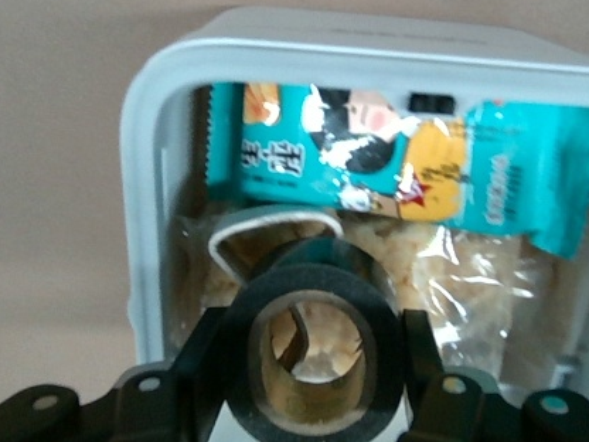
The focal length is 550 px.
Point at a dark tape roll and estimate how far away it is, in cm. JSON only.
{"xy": [296, 417], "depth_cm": 14.4}
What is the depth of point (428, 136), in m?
0.16
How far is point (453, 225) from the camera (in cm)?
17.1
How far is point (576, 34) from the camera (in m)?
0.25
